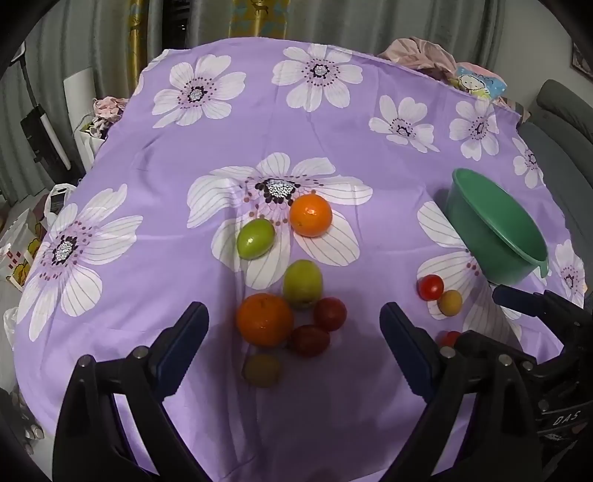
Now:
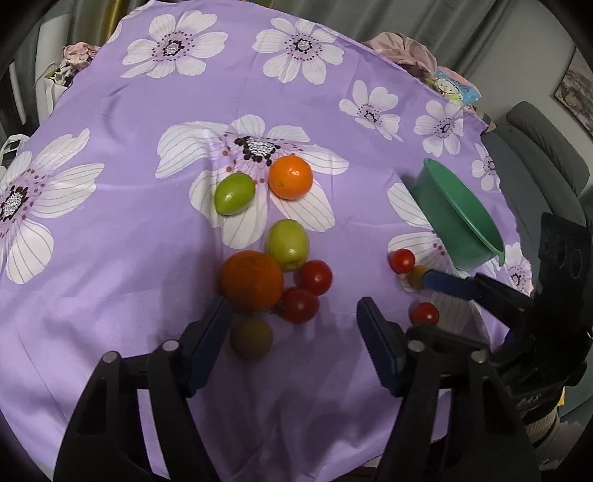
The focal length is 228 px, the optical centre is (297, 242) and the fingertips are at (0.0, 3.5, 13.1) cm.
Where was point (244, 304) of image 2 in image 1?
[254, 341]
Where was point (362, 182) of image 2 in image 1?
[390, 207]
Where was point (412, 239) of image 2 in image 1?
[444, 262]
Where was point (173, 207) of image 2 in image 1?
[200, 254]
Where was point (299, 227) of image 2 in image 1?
[315, 266]
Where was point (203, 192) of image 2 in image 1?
[223, 240]
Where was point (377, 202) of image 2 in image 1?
[406, 227]
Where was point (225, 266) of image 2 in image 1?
[240, 308]
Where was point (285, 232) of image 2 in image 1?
[297, 273]
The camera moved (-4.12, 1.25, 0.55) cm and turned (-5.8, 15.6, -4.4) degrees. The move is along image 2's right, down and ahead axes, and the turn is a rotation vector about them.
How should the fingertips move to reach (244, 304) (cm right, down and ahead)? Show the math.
Same point in image 1: (254, 341)
Lens distortion: small
Without the rotation = (254, 341) rotated by (5.8, -15.6, 4.4) degrees = (180, 316)
Shift in x = 180 - 244 = -64 px
Pixels from centre = 180 - 297 = -117 px
Depth = (focal length * move right - pixels from centre * move ahead) / shift = (228 * (-4.12) - (-117) * 0.55) / (-64) = (-939.36 - (-64.35)) / (-64) = -875.01 / (-64) = 13.7 cm
Right of the camera ≈ -3.3 cm
Down from the camera ≈ 3.9 cm
From the fingertips = (right, down, depth) - fingertips = (-3.3, 3.9, 13.7) - (0.0, 3.5, 13.1) = (-3.3, 0.4, 0.6) cm
If I closed now, would that point be between the fingertips? maybe
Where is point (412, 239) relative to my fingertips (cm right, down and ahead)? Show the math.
Same point in image 1: (444, 262)
Lens distortion: too large to triangulate
Depth by eye ≈ 26.7 cm
Right of the camera ≈ 14.9 cm
Down from the camera ≈ -0.4 cm
From the fingertips = (right, down, depth) - fingertips = (14.9, -0.4, 26.7) - (0.0, 3.5, 13.1) = (14.9, -3.9, 13.6) cm
If I closed now, would that point be between the fingertips? no
